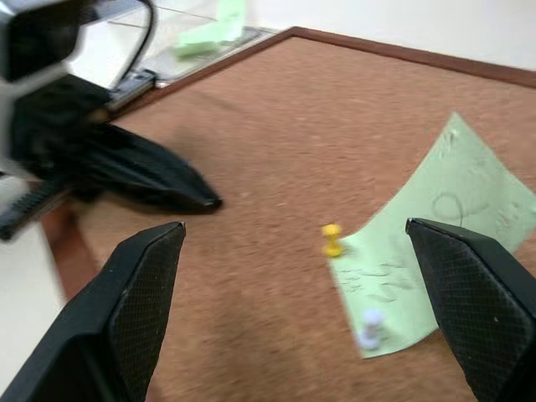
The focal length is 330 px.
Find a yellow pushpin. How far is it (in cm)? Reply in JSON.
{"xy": [330, 230], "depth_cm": 13.2}
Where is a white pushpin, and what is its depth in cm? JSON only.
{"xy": [373, 317], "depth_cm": 11.5}
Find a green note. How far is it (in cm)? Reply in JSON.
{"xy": [383, 259], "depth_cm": 13.1}
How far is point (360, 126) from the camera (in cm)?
20.1
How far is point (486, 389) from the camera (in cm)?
6.7
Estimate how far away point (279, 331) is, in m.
0.118
